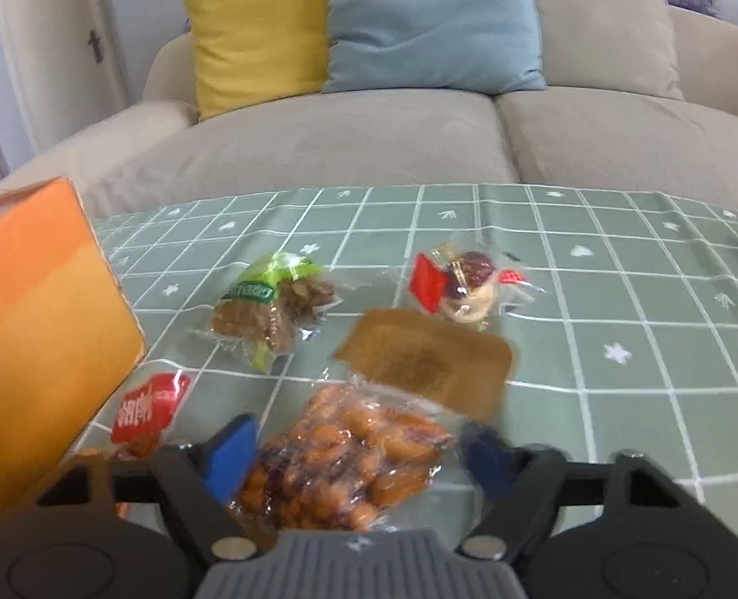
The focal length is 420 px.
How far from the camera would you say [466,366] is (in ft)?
0.476

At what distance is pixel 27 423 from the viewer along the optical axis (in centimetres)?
14.8

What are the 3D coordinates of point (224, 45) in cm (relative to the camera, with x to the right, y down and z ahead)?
(-33.9, -61.6, 85.1)

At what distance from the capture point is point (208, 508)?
0.209 feet

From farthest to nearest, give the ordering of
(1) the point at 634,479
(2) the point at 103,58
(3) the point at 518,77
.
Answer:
1. (2) the point at 103,58
2. (3) the point at 518,77
3. (1) the point at 634,479

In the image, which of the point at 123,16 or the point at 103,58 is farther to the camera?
the point at 103,58

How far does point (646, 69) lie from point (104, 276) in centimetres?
98.6

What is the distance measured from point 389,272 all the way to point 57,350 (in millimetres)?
194

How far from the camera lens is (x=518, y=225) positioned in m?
0.293

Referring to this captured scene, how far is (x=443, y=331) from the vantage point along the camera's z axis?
0.155 m

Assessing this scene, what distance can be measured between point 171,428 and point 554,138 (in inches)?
19.34

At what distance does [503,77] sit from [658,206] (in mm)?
492

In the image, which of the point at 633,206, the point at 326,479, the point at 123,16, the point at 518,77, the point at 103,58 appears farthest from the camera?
the point at 103,58

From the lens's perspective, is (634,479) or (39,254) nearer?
(634,479)

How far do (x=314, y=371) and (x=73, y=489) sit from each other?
139 millimetres

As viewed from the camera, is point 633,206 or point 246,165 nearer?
point 633,206

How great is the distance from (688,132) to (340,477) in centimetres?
64.8

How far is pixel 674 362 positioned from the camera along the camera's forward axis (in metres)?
0.171

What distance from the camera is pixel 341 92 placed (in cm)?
76.7

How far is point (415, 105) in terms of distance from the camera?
59.9 cm

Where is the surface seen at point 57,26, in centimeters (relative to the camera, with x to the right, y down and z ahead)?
(-185.8, -170.9, 164.6)

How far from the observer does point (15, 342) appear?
14.3cm

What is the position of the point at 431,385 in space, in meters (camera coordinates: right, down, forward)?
(0.021, 0.029, 0.141)
